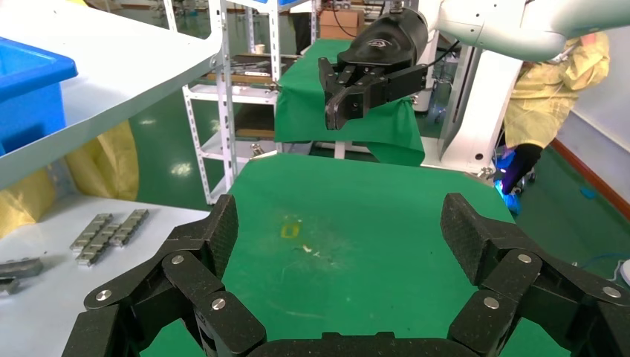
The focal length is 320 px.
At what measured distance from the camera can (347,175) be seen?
76.1 centimetres

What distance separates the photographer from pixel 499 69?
1.721 m

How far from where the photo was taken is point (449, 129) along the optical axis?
2.101m

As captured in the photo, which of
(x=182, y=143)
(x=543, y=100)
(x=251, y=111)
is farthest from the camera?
(x=182, y=143)

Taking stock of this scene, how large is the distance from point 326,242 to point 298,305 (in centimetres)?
13.9

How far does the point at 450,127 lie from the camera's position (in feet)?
6.857

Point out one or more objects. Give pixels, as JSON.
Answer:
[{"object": "yellow gown", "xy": [554, 82]}]

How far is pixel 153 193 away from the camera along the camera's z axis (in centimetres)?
206.7

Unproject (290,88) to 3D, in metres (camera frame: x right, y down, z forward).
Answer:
(-0.105, -0.397, 1.360)

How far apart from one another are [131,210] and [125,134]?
19.3 cm

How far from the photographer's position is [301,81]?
1.419 metres

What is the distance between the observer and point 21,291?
596 mm

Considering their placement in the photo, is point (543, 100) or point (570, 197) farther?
point (570, 197)

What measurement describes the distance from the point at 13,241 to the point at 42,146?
0.642 m

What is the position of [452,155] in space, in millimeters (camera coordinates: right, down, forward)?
(864, -174, 2047)

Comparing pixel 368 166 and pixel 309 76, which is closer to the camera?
pixel 368 166

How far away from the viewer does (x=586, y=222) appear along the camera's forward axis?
6.904 ft

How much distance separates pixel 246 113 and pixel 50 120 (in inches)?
76.04
